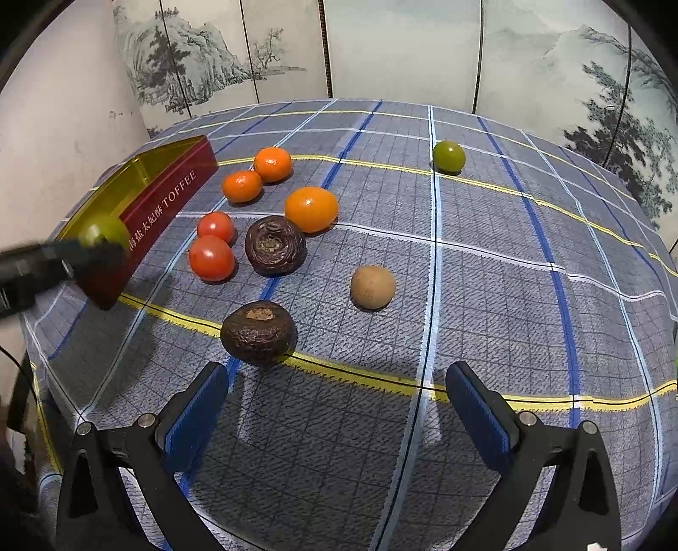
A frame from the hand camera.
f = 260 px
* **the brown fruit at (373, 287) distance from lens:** 14.0 centimeters
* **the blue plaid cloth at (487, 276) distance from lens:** 16.1 centimeters
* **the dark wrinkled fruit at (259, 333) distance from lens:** 12.0 centimeters
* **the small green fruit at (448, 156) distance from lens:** 22.6 centimeters
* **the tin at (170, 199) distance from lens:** 22.5 centimeters
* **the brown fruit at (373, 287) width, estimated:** 2.6 centimeters
